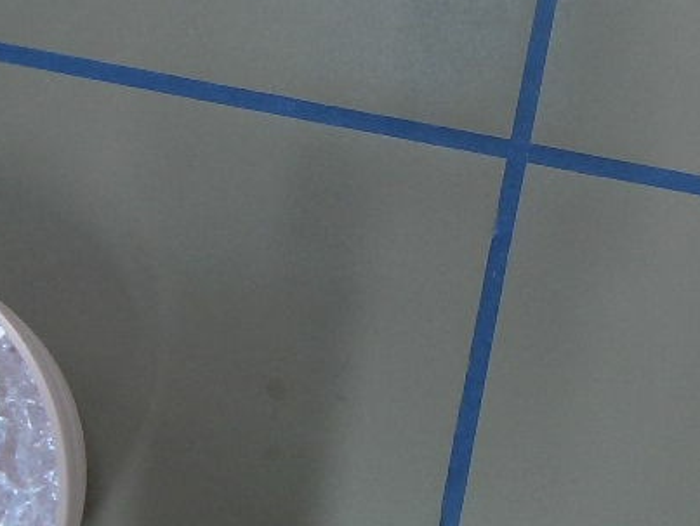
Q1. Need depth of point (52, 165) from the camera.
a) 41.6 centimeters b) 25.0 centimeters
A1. a) 41.6 centimeters

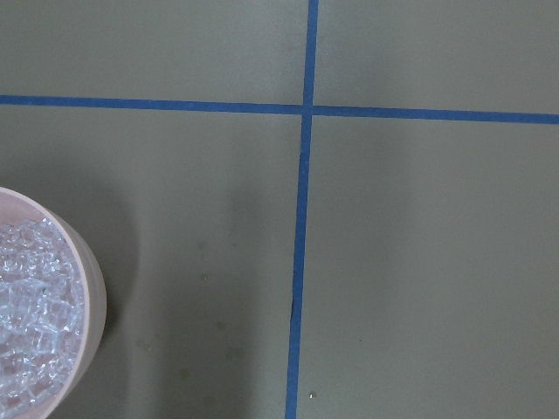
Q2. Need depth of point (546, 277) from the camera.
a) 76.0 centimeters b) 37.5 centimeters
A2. b) 37.5 centimeters

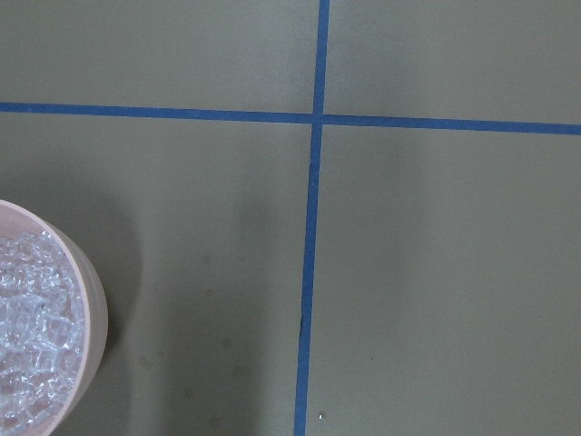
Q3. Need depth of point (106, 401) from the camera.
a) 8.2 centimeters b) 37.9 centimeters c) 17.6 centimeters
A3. b) 37.9 centimeters

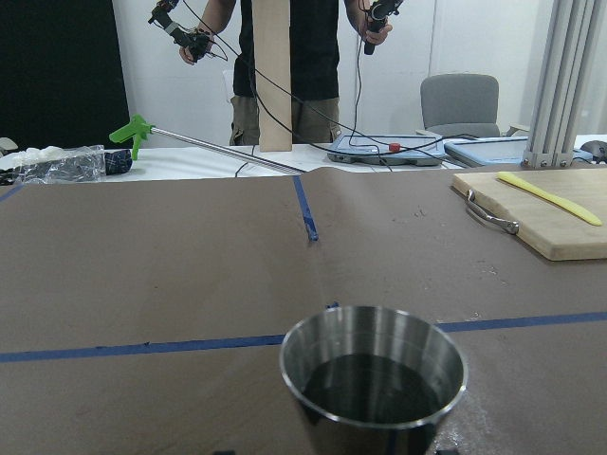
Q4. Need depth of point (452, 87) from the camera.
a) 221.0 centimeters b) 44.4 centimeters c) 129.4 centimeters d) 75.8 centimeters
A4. a) 221.0 centimeters

